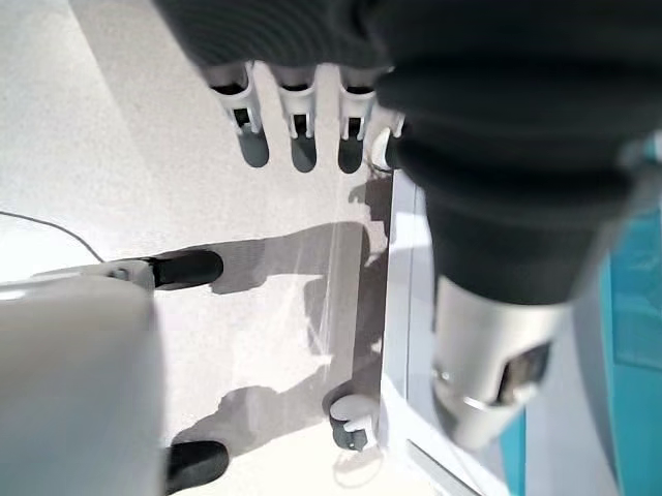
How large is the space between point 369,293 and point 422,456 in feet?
1.008

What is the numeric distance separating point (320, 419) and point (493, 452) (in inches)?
13.78

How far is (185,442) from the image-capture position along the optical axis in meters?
0.540

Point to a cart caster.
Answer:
[350, 426]

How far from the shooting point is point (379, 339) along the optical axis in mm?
634

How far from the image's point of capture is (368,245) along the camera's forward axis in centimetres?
65.5

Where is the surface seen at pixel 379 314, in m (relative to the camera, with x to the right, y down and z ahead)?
(0.107, 0.082, 0.641)

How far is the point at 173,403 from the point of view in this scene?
1.769 feet

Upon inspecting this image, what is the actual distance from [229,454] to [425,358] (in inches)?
15.14

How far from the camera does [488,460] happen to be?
12.47 inches

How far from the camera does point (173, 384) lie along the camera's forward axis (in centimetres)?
54.3

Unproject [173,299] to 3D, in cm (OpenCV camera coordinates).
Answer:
(-26.8, 4.4, 56.3)

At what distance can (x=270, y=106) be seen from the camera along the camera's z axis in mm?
667

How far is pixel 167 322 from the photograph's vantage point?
0.554 m
